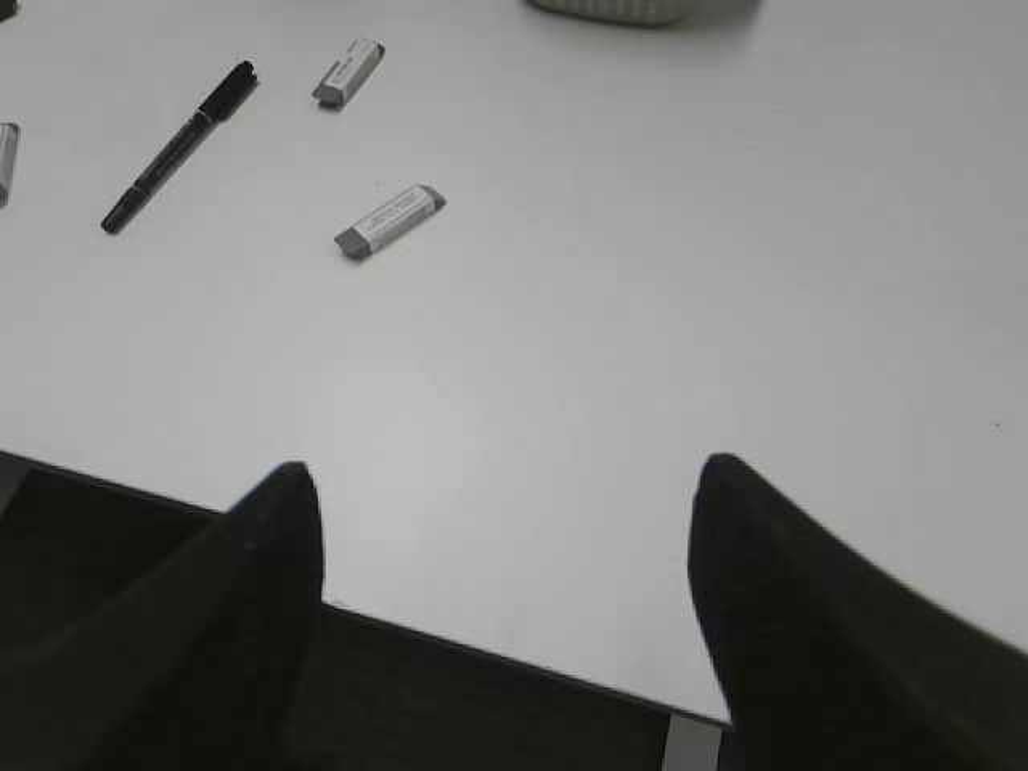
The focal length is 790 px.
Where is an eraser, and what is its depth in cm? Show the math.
Location: (387, 219)
Edge pixels: (342, 253), (435, 191)
Span in pixels = sqrt((435 - 342)^2 + (253 - 191)^2) = 112 px
Real span: about 6.2 cm
Depth = focal length * real span / span in pixels = 790 * 6.2 / 112 = 43.7 cm
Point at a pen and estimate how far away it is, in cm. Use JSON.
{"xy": [177, 145], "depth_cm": 44.9}
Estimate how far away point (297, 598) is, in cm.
10.8
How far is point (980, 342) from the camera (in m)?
0.385
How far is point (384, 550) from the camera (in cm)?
33.7
